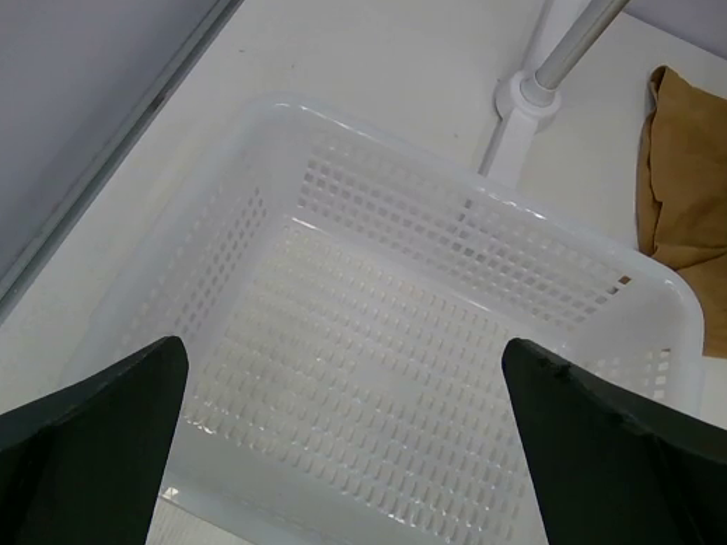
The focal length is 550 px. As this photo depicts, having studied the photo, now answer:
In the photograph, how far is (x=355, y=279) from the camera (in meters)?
0.444

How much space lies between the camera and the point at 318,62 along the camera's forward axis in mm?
530

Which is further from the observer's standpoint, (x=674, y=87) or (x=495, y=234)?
(x=674, y=87)

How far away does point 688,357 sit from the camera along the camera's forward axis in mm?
358

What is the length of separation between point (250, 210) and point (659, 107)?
44.6cm

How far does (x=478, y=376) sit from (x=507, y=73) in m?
0.326

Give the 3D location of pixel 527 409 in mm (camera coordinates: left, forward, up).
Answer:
(-41, 137, -35)

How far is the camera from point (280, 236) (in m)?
0.446

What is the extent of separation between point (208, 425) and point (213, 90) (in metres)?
0.297

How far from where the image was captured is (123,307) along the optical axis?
0.303 m

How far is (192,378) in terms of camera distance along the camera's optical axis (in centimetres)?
38.9

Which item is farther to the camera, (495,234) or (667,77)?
(667,77)

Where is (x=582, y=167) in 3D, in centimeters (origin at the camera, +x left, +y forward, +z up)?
(-21.5, 54.0, 10.3)

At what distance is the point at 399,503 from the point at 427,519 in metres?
0.023

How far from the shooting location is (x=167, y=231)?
0.322 meters

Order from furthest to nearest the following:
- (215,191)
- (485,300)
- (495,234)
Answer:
(485,300)
(495,234)
(215,191)

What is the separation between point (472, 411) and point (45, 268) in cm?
34.1

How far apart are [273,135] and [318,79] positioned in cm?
16.7

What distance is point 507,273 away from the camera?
420mm

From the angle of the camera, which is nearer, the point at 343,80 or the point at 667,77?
the point at 343,80

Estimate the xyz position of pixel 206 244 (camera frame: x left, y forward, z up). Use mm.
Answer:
(104, 360, 18)

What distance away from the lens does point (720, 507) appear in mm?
66

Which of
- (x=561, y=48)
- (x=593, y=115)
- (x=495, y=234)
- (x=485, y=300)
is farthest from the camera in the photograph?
(x=593, y=115)
